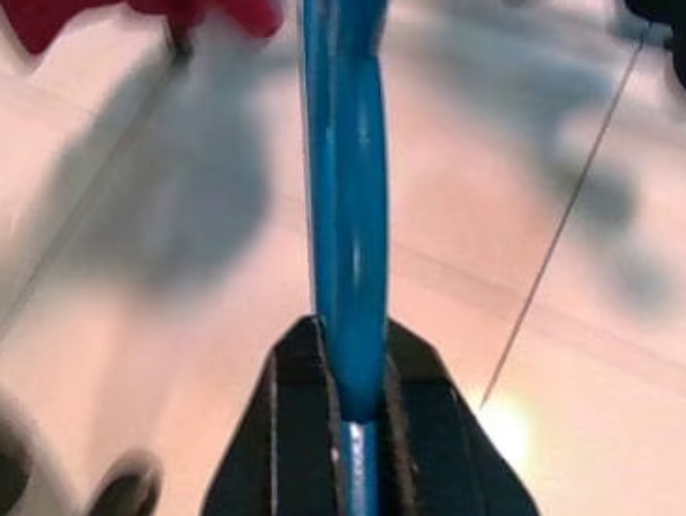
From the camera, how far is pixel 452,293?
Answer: 87.8 cm
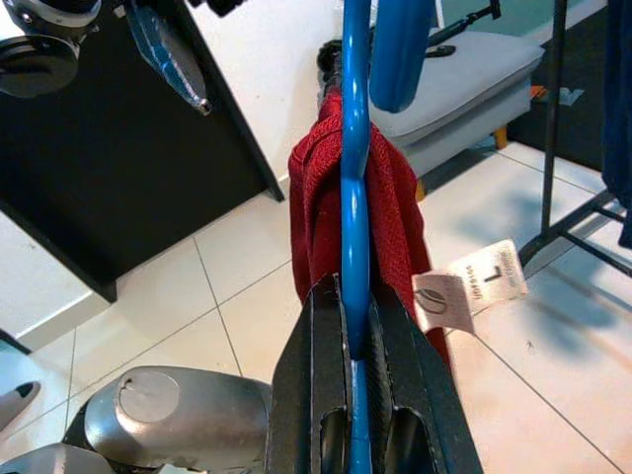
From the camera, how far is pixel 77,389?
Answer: 121.6 cm
